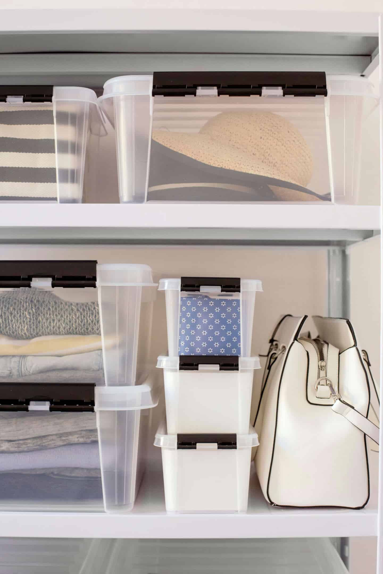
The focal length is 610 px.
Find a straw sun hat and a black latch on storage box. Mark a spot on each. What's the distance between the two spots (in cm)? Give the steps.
Straw sun hat: pixel (233, 159), depth ≈ 96.0 cm
Black latch on storage box: pixel (240, 82), depth ≈ 94.1 cm
Difference in the image plane ≈ 11.6 cm
Depth difference = 96.0 − 94.1 = 1.9 cm
Total distance = √(difference in the image plane² + depth difference²) = √(11.6² + 1.9²) = 11.8 cm
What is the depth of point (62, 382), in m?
0.95
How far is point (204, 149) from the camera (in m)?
0.96
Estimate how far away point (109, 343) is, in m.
0.95
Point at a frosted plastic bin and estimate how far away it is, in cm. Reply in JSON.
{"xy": [239, 136], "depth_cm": 96.2}
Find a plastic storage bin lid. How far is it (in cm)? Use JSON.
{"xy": [177, 285], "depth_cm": 96.1}
